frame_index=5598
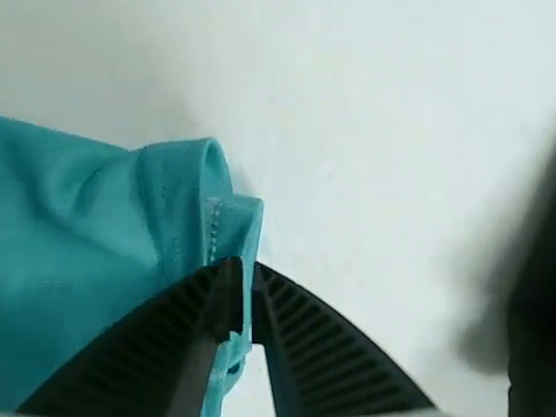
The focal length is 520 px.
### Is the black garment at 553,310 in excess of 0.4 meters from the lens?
Nope

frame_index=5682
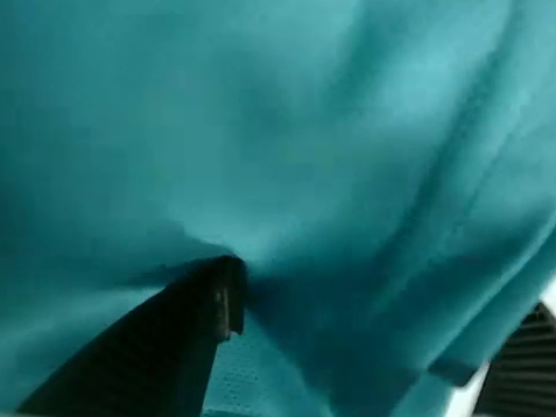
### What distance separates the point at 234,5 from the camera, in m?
Approximately 0.094 meters

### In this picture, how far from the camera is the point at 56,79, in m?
Approximately 0.101 meters

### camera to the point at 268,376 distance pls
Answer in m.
Approximately 0.141 meters

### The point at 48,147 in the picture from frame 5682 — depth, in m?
Approximately 0.109 meters

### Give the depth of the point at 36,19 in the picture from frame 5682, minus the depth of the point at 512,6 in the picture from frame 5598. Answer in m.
-0.075 meters

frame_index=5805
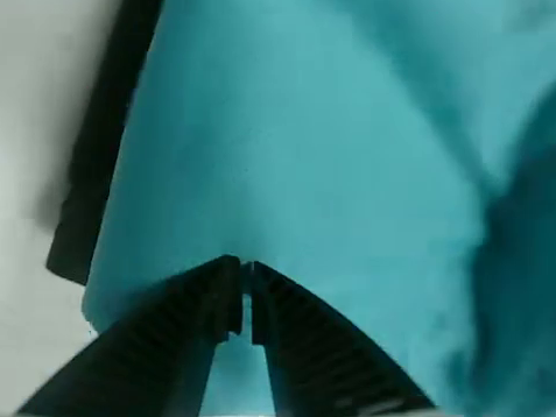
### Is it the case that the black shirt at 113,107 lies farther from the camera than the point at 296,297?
Yep

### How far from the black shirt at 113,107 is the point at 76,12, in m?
Approximately 0.035 meters

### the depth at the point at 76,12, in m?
Approximately 0.181 meters

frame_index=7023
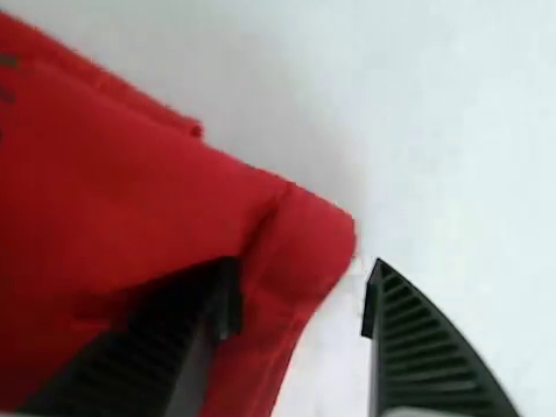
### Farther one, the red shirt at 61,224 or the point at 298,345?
The point at 298,345

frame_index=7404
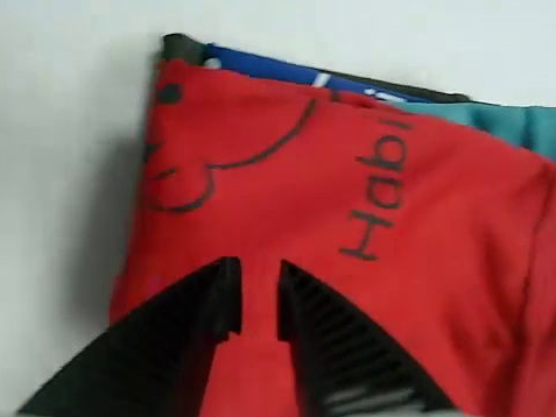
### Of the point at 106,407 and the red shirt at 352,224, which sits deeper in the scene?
The red shirt at 352,224

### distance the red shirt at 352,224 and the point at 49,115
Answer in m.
Approximately 0.143 meters

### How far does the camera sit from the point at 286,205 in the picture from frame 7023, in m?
Approximately 0.122 meters

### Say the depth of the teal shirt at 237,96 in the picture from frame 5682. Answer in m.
Approximately 0.103 meters

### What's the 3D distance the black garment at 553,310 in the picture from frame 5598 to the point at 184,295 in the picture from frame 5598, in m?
Approximately 0.123 meters

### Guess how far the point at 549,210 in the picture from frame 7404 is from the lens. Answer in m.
Approximately 0.203 meters

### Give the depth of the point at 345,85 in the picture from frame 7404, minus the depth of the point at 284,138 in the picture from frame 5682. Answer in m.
0.125 meters

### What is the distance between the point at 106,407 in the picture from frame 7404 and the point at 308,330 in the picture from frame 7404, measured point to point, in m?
Approximately 0.042 meters

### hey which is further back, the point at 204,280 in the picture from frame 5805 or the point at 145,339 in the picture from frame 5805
The point at 204,280 in the picture from frame 5805

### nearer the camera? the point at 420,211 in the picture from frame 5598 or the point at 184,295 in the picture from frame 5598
The point at 184,295 in the picture from frame 5598

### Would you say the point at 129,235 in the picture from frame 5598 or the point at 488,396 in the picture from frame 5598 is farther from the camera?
The point at 488,396 in the picture from frame 5598

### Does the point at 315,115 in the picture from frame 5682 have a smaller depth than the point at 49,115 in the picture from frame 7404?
Yep

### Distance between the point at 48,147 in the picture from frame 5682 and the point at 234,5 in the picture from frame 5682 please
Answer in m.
Approximately 0.049 meters

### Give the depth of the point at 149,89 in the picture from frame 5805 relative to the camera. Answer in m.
Approximately 0.141 meters

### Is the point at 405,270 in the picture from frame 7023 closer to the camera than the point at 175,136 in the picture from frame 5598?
Yep

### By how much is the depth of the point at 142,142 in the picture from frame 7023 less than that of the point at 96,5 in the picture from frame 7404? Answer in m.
0.123 meters

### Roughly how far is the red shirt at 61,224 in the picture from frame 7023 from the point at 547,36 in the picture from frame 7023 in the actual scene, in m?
Approximately 0.121 meters

